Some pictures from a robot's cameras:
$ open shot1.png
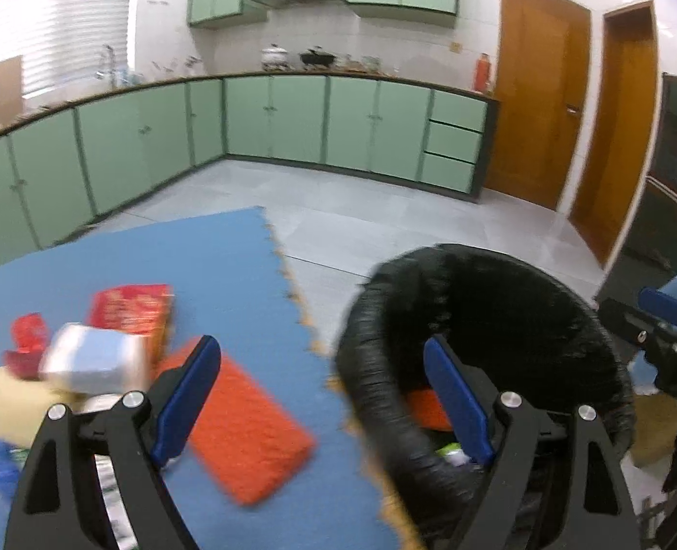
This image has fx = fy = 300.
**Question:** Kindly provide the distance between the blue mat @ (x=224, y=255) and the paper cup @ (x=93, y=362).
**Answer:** Best guess: 221 millimetres.

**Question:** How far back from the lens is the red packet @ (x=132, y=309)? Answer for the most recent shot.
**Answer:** Its depth is about 233 millimetres.

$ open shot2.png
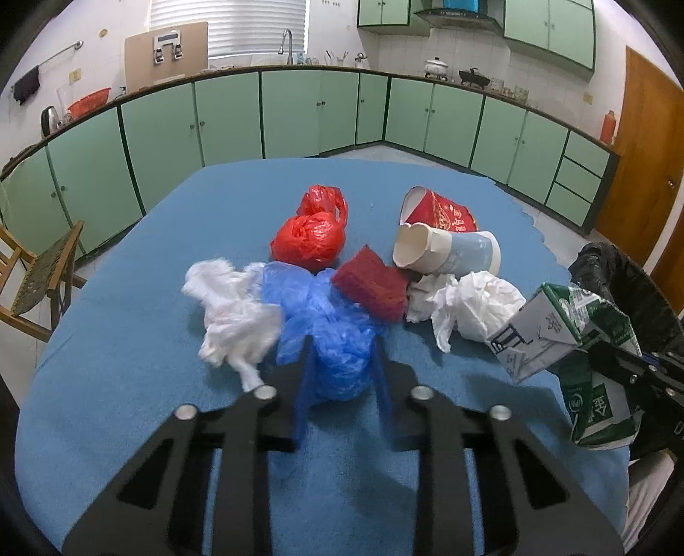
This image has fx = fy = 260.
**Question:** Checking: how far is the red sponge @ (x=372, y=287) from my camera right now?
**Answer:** Close to 134 millimetres.

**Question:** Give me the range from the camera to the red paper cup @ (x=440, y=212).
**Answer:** I'd estimate 260 millimetres.

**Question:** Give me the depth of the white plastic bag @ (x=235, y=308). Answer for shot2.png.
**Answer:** Depth: 144 millimetres.

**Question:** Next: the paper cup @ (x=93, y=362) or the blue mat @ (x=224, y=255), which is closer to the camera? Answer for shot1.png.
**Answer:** The paper cup is closer.

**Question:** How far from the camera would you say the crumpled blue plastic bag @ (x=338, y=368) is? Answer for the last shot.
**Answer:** Looks like 112 millimetres.

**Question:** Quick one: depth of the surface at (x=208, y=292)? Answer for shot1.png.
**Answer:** 292 millimetres from the camera.

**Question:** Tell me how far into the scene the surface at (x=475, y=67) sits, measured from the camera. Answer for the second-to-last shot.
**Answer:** It's 1807 millimetres away.

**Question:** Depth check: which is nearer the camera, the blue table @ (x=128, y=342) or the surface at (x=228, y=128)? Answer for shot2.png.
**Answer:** That would be the blue table @ (x=128, y=342).

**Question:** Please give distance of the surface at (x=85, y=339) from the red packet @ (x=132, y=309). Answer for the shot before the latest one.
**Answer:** It's about 82 millimetres.

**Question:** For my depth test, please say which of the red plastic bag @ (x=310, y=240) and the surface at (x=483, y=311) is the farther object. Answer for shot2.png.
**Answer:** Probably the red plastic bag @ (x=310, y=240).

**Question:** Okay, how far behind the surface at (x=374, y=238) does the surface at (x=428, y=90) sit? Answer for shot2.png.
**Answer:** Close to 1520 millimetres.

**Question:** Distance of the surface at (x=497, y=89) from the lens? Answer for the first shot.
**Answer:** 1846 millimetres or so.

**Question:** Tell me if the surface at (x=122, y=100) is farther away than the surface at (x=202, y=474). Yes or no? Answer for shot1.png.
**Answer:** Yes.

